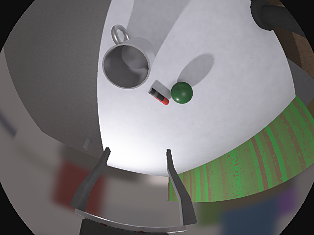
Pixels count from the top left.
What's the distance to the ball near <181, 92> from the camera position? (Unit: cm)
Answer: 23.0 centimeters
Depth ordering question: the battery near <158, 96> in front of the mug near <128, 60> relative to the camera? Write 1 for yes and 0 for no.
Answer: 0
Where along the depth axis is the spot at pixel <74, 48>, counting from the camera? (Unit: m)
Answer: 0.783 meters
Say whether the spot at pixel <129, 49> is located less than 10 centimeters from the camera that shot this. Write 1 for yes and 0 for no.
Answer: 0
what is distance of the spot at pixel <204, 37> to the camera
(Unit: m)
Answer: 0.167 meters
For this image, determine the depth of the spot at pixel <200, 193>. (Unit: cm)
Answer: 67.1 centimeters
